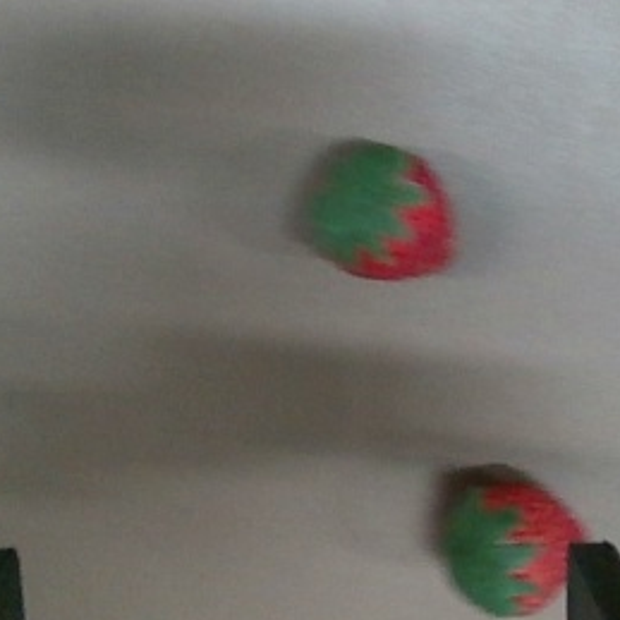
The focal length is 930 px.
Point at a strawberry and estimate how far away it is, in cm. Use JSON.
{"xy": [381, 216], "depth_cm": 20.3}
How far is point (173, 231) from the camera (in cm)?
22.6
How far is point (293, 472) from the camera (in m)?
0.24
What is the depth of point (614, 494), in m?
0.24
